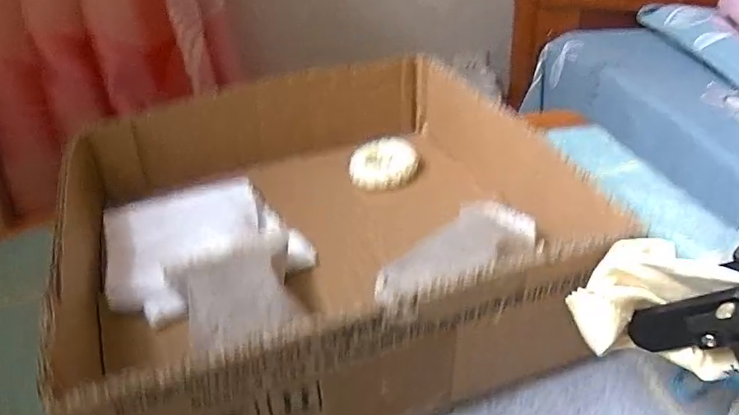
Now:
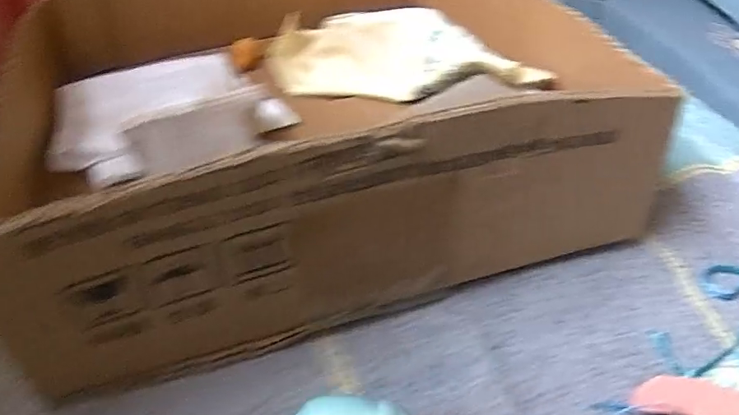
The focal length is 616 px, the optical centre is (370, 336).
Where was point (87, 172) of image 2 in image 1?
[141, 313]
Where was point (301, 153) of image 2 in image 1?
[330, 330]
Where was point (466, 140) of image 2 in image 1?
[458, 303]
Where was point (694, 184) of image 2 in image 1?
hidden
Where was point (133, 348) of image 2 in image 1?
out of view
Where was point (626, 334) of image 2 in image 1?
out of view
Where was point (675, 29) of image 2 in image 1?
[669, 95]
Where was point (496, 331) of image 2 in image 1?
out of view
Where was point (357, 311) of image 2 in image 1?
out of view
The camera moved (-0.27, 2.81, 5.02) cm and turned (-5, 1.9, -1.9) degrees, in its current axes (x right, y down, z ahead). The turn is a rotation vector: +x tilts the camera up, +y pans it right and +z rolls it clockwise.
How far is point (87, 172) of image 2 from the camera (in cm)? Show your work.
Match in image 1: (141, 313)
Lens distortion: too large to triangulate
Estimated depth: about 24.6 cm
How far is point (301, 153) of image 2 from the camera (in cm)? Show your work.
Match in image 1: (330, 330)
Lens distortion: too large to triangulate
Estimated depth: about 15.9 cm
